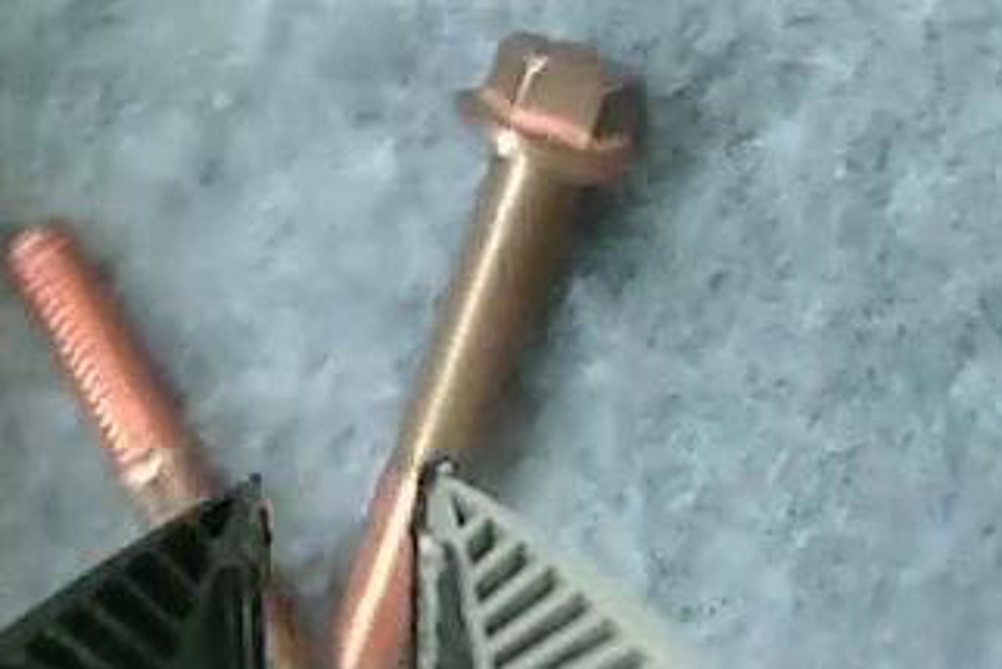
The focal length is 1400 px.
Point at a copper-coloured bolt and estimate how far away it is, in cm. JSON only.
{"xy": [558, 110], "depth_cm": 13.8}
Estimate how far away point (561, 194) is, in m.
0.144
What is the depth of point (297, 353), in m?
0.159
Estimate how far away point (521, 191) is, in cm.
14.3
